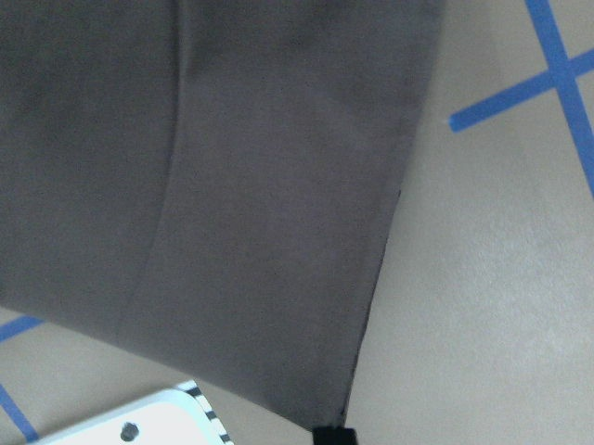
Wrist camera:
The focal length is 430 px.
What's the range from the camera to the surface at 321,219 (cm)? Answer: 23.3 centimetres.
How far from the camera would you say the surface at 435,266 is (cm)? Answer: 24.4 centimetres.
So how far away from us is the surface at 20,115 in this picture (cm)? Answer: 23.8 centimetres.
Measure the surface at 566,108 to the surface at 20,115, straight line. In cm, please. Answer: 29.2 centimetres.
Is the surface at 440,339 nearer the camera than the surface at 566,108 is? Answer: No.
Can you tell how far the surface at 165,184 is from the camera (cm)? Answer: 24.0 centimetres.
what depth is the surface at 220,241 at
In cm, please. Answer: 23.9 centimetres.
